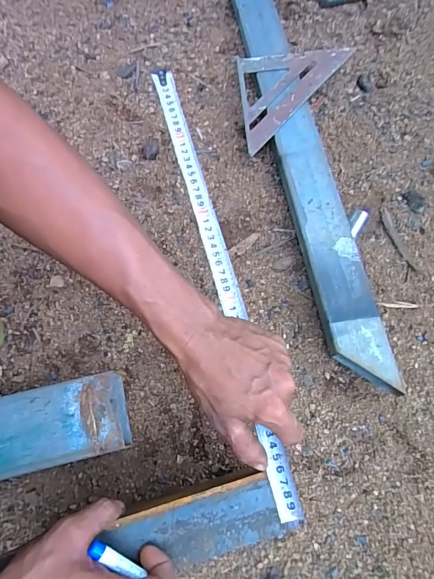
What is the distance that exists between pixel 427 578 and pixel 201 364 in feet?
1.096

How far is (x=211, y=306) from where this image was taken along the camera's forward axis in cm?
31.5

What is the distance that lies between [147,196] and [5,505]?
1.317 ft

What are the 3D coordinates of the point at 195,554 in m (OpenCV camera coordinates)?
(-0.017, 0.213, 0.297)

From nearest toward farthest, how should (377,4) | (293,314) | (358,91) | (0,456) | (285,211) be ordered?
(0,456) → (293,314) → (285,211) → (358,91) → (377,4)

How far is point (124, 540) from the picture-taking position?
301 millimetres

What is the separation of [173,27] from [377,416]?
679mm

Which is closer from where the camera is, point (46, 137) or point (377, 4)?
point (46, 137)

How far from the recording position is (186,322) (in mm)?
302

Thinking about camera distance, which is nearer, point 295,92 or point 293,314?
point 293,314

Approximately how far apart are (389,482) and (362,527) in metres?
0.057

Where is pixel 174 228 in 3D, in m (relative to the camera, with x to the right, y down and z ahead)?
(-0.057, -0.082, 0.513)

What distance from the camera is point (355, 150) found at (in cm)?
56.5

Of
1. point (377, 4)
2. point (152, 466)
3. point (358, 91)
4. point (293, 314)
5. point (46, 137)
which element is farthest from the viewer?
point (377, 4)

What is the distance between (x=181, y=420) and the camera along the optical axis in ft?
1.417

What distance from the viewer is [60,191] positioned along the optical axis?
0.260 meters

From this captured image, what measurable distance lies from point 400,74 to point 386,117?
3.82 inches

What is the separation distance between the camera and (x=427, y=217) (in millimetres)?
524

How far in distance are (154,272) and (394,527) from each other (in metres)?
0.370

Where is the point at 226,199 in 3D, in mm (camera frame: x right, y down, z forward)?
(14, -125, 531)

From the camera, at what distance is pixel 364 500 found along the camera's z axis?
39.9 cm

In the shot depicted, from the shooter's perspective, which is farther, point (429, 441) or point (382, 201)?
point (382, 201)

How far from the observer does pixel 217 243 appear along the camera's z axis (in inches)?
15.50
